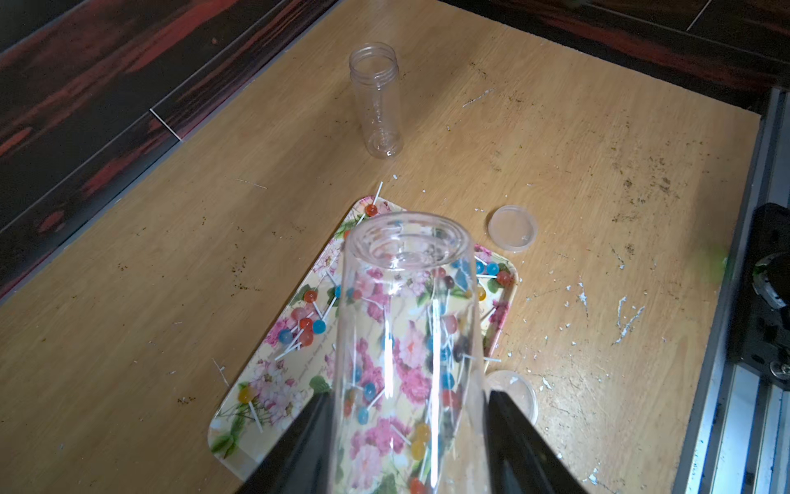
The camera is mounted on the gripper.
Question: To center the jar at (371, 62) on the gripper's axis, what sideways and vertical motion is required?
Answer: 4 centimetres left, 12 centimetres up

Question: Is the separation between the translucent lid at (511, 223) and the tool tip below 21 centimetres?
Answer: no

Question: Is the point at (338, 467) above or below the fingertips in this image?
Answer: below

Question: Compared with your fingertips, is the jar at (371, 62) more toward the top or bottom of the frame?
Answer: top

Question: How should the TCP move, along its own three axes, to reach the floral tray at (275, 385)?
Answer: 13 centimetres left, 15 centimetres down, 13 centimetres forward

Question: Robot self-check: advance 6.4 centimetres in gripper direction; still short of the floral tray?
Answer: yes

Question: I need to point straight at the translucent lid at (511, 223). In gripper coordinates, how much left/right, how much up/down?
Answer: 13 centimetres right, 4 centimetres down

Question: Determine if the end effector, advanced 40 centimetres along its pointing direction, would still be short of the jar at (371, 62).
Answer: no

